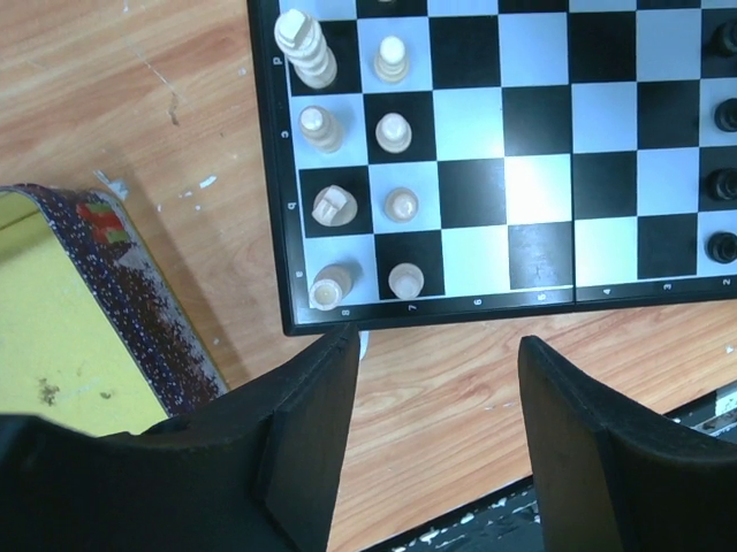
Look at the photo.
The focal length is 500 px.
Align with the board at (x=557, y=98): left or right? right
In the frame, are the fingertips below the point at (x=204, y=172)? yes
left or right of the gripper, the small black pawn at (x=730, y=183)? right
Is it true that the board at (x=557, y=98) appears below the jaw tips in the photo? no
